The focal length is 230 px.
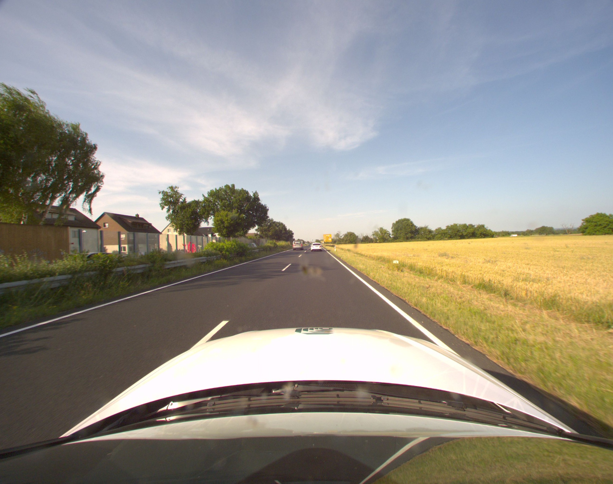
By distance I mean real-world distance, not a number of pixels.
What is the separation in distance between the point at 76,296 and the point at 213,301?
4.02 metres

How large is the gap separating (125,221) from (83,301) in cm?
5933

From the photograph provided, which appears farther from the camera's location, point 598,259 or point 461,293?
point 598,259

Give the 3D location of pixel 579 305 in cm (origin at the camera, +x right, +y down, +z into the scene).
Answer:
(741, 177, 632)

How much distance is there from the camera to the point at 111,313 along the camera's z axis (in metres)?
5.22

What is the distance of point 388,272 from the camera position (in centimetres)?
1075

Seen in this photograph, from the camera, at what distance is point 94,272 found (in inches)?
284

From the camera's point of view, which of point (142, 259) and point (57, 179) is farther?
point (57, 179)

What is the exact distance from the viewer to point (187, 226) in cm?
4445

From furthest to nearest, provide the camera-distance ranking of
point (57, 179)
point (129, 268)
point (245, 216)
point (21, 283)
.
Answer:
1. point (245, 216)
2. point (57, 179)
3. point (129, 268)
4. point (21, 283)

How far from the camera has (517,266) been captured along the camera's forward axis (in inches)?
520

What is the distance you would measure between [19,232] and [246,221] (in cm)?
5672

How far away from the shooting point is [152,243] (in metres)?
56.1

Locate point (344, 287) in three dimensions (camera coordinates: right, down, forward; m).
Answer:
(1.10, 1.54, 7.55)

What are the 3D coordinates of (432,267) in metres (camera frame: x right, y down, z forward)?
(7.80, 1.67, 14.65)

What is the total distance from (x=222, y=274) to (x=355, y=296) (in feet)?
24.7

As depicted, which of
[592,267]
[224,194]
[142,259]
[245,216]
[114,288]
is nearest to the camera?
[114,288]

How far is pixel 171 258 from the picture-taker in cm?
1107

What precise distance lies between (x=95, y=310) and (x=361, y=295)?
6.65m

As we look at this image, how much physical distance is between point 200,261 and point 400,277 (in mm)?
11291

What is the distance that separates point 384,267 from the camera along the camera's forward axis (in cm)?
1327

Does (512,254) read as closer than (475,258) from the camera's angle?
No

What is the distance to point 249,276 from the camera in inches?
413
